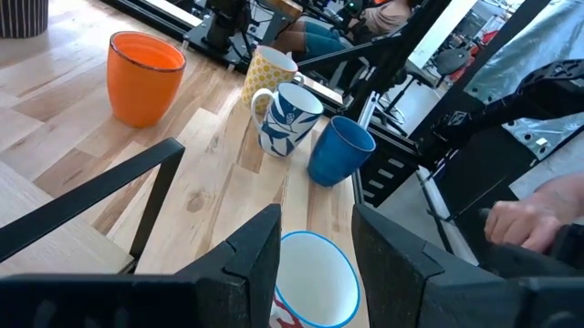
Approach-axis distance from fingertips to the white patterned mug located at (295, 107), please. 356 mm
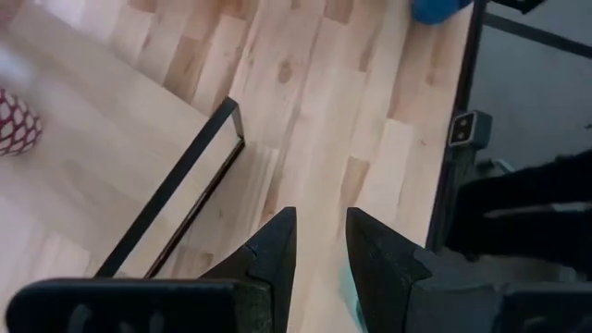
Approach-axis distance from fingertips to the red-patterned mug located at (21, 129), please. 203 mm
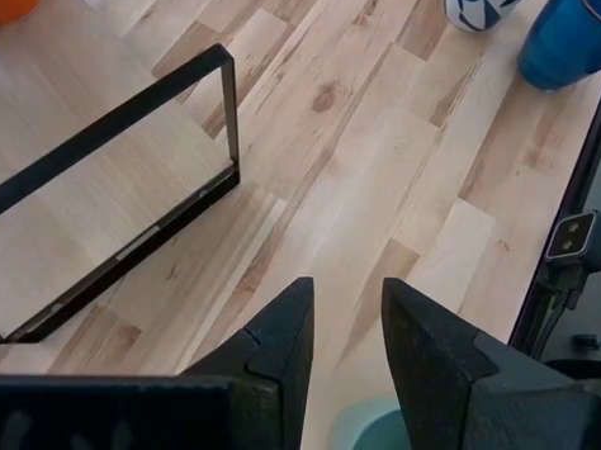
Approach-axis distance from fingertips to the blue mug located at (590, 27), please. 283 mm
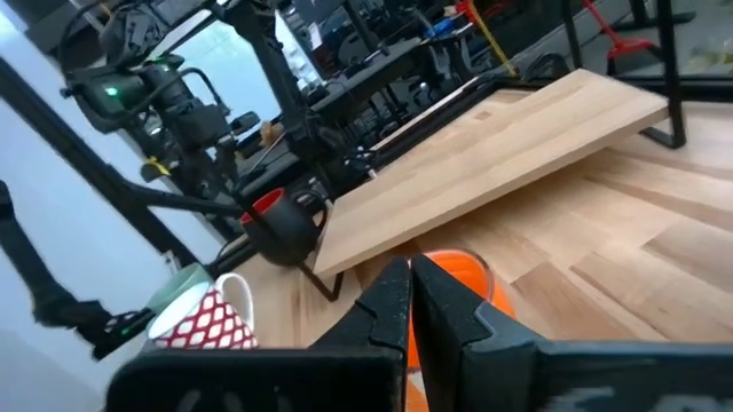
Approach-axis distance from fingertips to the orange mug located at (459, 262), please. 105 mm
